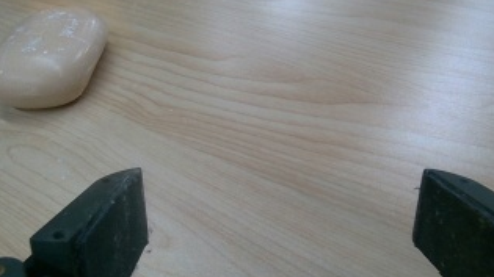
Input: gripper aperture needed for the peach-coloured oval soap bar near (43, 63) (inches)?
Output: That'd be about 1.9 in.
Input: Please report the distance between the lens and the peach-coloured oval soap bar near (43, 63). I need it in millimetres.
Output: The peach-coloured oval soap bar near (43, 63) sits about 177 mm away.
